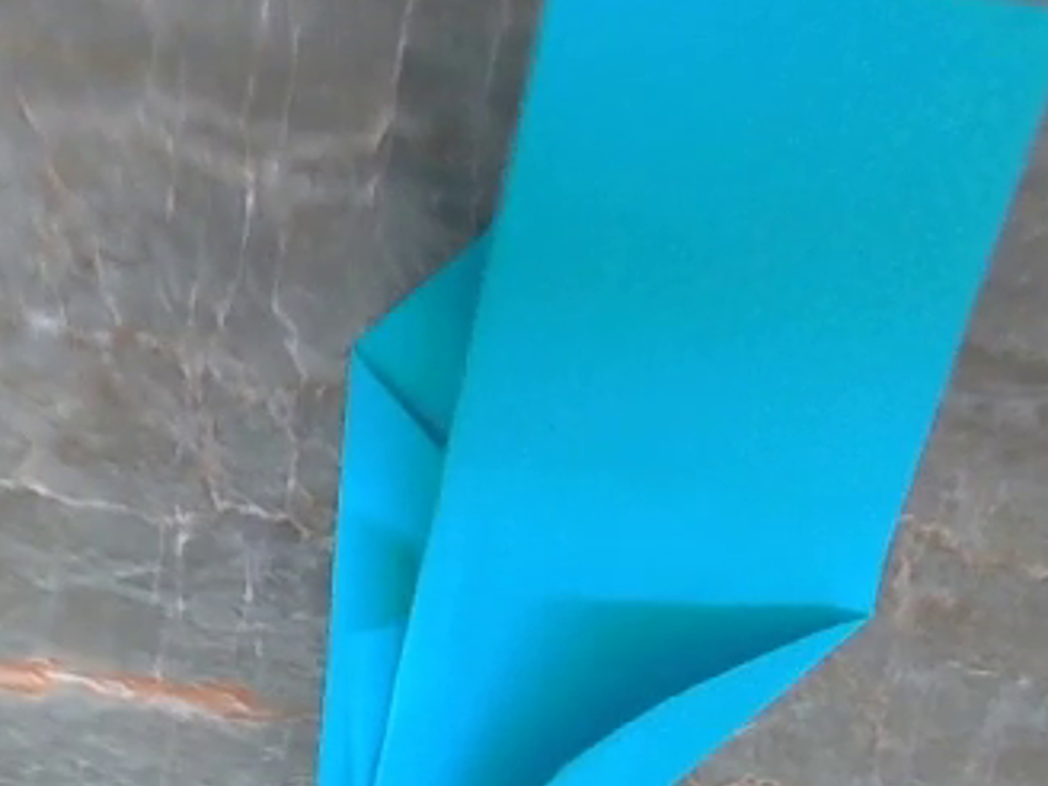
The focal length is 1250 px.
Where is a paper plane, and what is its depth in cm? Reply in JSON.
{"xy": [640, 426], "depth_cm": 17.3}
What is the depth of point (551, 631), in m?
0.182
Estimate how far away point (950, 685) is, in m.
0.225
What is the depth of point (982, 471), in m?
0.219
